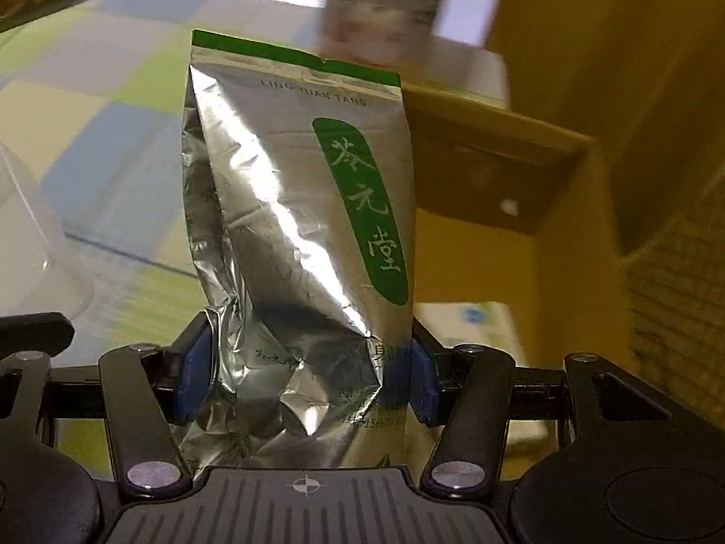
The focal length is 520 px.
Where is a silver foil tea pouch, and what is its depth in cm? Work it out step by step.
Location: (297, 144)
Opposite edges: (190, 249), (412, 250)
Apparent size = √((412 − 190)² + (250 − 249)²) = 222 px
Physical size ≈ 5.4 cm
Depth = focal length × physical size ÷ apparent size = 520 × 5.4 ÷ 222 = 12.6 cm
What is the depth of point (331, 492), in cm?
5.4
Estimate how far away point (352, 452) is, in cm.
9.7
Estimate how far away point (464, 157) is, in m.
0.416
